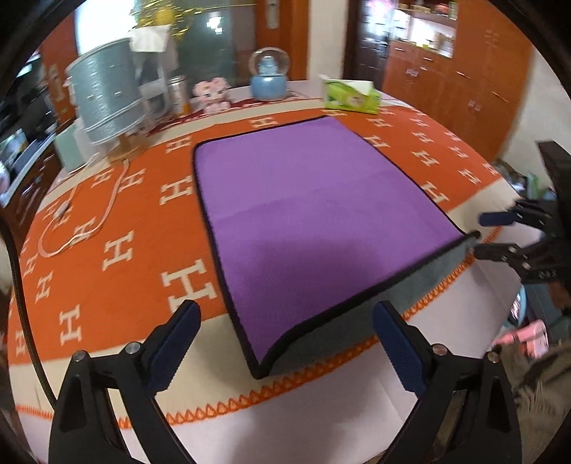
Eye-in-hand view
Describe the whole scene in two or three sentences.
A purple cloth with a dark border lies on a table covered with an orange and white patterned tablecloth. Black gripper parts reach in from the bottom and the right side. Several items, including a clear pitcher and a green box, stand toward the back of the table.

I'm trying to figure out if the orange H-patterned tablecloth located at <117, 286> or the point located at <268, 76> is closer to the camera. Which?
the orange H-patterned tablecloth

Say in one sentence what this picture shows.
It shows black robot grippers near a purple cloth spread out on a patterned table.

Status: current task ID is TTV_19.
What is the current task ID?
TTV_19

How far does the green tissue box located at <351, 96> lie from the point of view of this shot?
roughly 16.1 inches

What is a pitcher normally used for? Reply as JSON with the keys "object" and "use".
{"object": "pitcher", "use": "holding and pouring drinks"}

